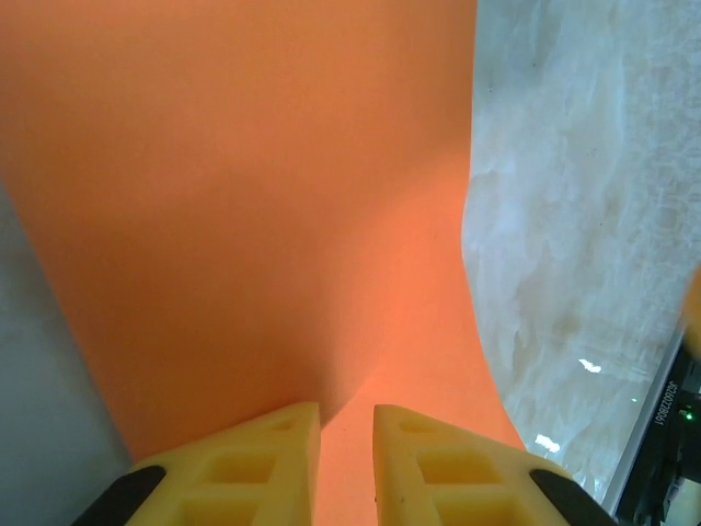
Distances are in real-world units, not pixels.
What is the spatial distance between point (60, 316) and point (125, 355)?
1.1 cm

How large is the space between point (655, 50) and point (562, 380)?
0.599ft

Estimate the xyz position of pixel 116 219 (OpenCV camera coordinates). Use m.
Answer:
(-0.035, -0.007, 0.065)

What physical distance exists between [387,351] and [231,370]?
44 mm

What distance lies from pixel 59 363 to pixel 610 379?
0.272 meters

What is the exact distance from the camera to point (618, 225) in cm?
22.0

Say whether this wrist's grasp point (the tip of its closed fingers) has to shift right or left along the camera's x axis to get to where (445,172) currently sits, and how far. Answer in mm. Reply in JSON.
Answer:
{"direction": "right", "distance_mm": 27}

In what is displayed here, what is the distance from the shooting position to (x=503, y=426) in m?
0.161

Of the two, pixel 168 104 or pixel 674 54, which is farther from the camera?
pixel 674 54

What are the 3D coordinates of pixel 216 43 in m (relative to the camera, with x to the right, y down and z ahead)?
(-0.021, -0.038, 0.072)

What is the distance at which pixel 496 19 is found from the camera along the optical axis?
0.126m

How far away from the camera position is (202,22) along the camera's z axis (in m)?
0.070

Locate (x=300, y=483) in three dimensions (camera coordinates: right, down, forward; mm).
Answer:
(-6, 32, 64)

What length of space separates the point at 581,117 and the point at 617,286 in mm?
106

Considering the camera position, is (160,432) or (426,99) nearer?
(160,432)

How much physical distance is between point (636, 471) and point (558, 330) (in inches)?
7.94

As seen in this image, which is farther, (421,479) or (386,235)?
(386,235)

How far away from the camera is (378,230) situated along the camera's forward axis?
104 millimetres

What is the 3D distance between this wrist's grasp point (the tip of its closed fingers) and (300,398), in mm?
12

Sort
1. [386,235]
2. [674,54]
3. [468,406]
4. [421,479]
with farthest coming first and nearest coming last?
[674,54]
[468,406]
[386,235]
[421,479]

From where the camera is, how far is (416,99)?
0.107 m

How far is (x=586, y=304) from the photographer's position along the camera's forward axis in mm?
203

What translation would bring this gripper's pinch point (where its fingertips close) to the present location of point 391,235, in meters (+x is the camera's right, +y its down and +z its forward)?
(0.011, -0.042, 0.013)

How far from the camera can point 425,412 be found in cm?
12.6

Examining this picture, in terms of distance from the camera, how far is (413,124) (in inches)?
4.22

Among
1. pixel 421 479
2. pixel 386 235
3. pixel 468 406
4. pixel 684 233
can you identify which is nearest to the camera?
pixel 421 479

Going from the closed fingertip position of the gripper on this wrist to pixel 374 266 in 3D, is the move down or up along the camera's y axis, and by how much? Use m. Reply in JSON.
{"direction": "up", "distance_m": 0.034}
